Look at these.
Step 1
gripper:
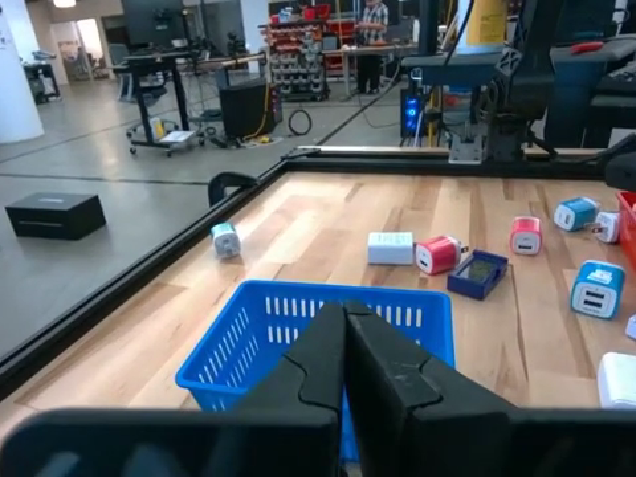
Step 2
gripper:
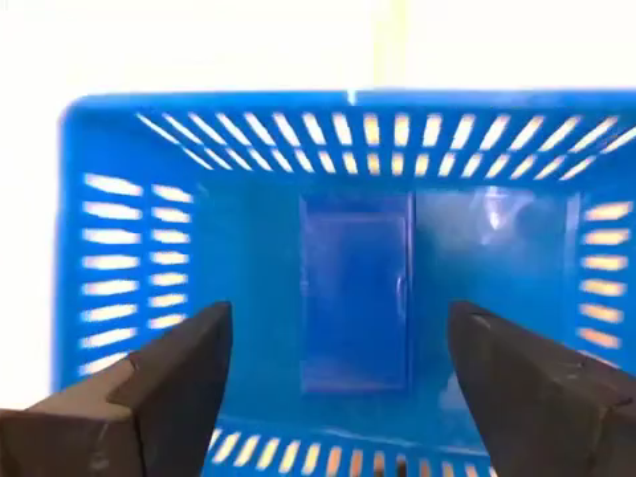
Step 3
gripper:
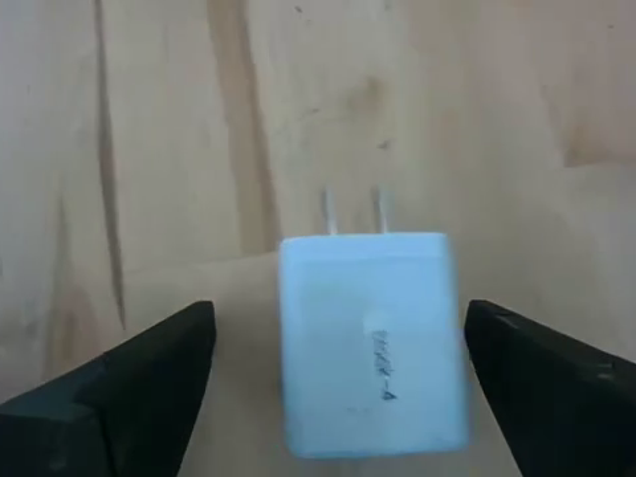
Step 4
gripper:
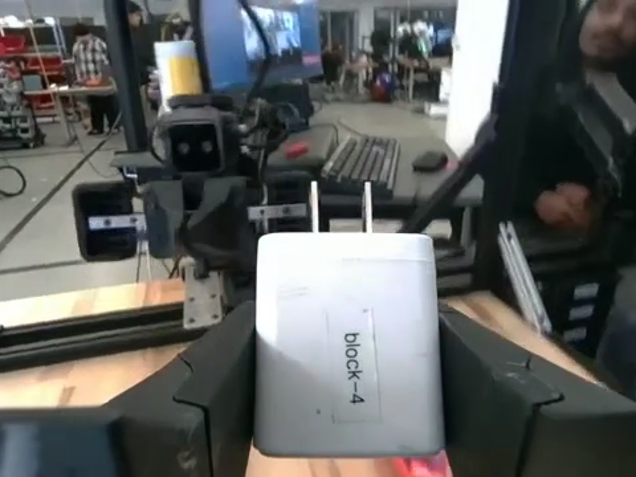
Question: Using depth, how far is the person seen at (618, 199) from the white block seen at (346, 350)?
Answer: 28.8 in

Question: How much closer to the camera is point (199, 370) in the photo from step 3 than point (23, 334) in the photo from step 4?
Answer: 17.5 in

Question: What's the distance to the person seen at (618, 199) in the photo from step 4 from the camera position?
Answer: 25.9 in

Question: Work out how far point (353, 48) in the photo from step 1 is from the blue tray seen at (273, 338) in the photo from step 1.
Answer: 179.2 in

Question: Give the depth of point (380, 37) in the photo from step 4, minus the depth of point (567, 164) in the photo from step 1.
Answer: 151.3 in

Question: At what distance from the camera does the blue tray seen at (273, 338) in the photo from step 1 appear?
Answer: 13.3 in

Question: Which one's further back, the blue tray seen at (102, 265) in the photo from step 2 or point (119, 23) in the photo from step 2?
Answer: point (119, 23) in the photo from step 2

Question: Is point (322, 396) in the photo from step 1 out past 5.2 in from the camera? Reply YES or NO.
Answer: NO

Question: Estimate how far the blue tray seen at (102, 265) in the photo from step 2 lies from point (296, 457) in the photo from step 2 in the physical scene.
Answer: 3.5 in

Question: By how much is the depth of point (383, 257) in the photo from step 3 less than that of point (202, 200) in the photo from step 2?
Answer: 2.6 in

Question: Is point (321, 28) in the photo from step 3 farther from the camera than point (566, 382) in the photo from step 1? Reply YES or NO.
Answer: NO

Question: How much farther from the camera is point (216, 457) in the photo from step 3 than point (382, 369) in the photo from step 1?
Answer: 1.4 in

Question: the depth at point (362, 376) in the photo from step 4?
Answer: 3.3 in

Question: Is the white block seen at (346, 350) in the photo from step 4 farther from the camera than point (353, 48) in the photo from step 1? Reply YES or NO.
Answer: NO

